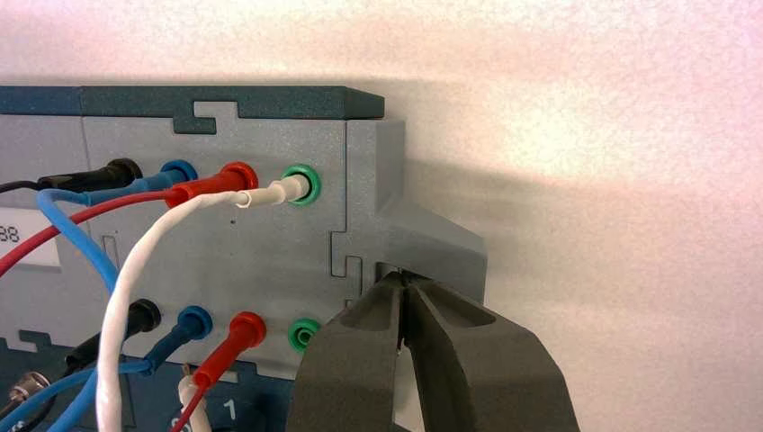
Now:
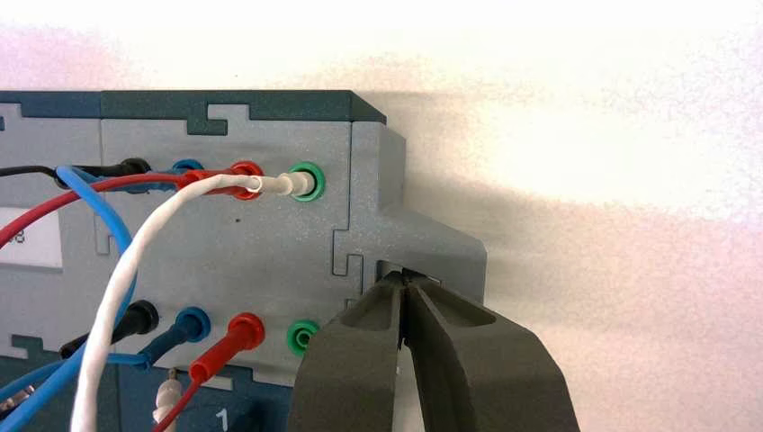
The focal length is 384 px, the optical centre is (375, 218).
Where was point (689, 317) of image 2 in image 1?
[735, 79]
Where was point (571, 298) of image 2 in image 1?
[599, 66]
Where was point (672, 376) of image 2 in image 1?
[705, 154]
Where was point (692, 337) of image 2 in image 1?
[734, 105]
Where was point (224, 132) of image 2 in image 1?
moved
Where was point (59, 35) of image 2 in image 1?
out of view
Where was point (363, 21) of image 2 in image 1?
out of view
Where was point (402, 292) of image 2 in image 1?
on the gripper
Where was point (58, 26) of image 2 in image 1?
out of view
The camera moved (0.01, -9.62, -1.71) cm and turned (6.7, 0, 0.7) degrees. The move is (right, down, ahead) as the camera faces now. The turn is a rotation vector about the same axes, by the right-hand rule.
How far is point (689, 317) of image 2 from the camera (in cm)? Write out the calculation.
Same point in image 1: (735, 79)
Lens distortion: small
Corrected for the turn = (735, 79) rotated by (-6.7, 0, -0.7) degrees = (721, 124)
Disparity in y = 124 - 317 = -193 px
Pixels from centre = 124 - 218 = -94 px
Depth = (focal length · move down - pixels from centre · move ahead) / disparity = (384 · (-9.62) - (-94) · (-1.71)) / (-193) = (-3694.08 - 160.74) / (-193) = -3854.82 / (-193) = 20.0 cm
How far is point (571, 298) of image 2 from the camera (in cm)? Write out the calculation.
Same point in image 1: (599, 66)
Lens distortion: small
Corrected for the turn = (599, 66) rotated by (-6.7, 0, -0.7) degrees = (589, 113)
Disparity in y = 113 - 298 = -185 px
Pixels from centre = 113 - 218 = -105 px
Depth = (focal length · move down - pixels from centre · move ahead) / disparity = (384 · (-9.62) - (-105) · (-1.71)) / (-185) = (-3694.08 - 179.55) / (-185) = -3873.63 / (-185) = 20.9 cm
